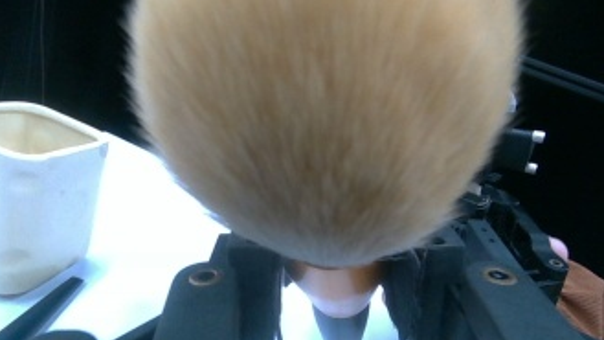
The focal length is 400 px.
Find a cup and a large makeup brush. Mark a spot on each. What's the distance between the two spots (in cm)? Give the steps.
Cup: at (15, 155), depth ≈ 22.8 cm
Large makeup brush: at (322, 76), depth ≈ 4.6 cm
Difference in the image plane ≈ 16.3 cm
Depth difference = 22.8 − 4.6 = 18.2 cm
Straight-line distance = √(difference in the image plane² + depth difference²) = √(16.3² + 18.2²) = 24.4 cm
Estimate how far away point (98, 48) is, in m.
1.096
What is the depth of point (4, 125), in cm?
29.0
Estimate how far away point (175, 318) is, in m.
0.062
